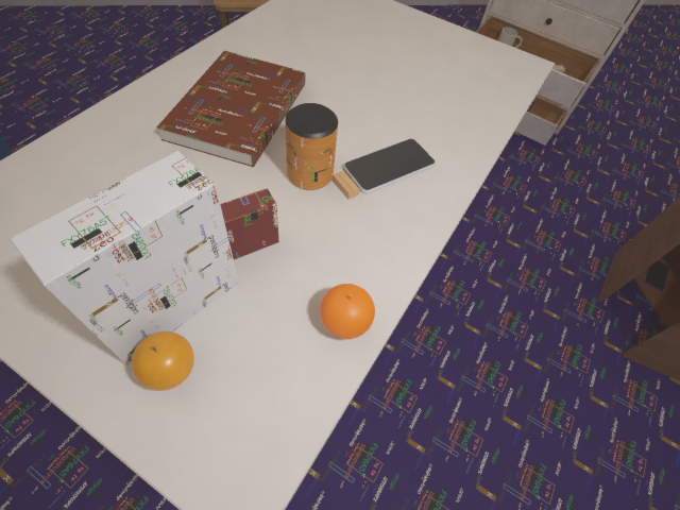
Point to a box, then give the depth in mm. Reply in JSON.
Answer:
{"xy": [136, 254], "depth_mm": 373}

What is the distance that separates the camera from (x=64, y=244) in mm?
340

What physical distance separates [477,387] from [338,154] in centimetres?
105.3

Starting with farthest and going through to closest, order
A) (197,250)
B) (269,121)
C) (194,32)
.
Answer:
(194,32) → (269,121) → (197,250)

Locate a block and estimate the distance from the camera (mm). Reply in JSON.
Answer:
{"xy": [345, 185], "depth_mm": 641}

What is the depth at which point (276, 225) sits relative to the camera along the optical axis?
55.4 centimetres

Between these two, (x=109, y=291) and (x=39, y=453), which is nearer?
(x=109, y=291)

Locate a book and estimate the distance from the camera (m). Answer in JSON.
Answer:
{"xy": [234, 108], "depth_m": 0.700}

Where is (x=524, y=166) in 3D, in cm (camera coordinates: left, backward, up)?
(-90.9, -204.2, 43.7)

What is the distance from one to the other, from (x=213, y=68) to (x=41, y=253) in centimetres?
54.2

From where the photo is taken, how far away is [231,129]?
672 millimetres

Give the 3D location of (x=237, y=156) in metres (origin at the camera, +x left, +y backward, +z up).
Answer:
(0.163, -0.660, 0.157)

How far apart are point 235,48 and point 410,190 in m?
0.49

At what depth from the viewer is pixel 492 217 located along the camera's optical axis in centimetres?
183.9

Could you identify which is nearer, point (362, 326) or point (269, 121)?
point (362, 326)

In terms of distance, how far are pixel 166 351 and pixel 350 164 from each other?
0.40m

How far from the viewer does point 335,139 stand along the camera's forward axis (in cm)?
59.0

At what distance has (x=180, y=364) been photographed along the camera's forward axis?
1.426 feet

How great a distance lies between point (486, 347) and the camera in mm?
1490

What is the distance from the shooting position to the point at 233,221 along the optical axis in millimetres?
503
